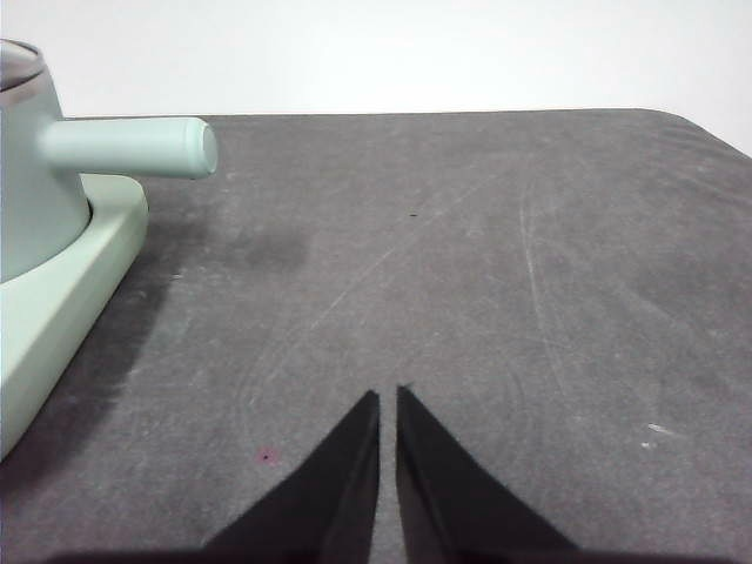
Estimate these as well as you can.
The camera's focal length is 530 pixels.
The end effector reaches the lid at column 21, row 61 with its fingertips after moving 18.8 centimeters to the left, 7.9 centimeters up and 19.1 centimeters forward.
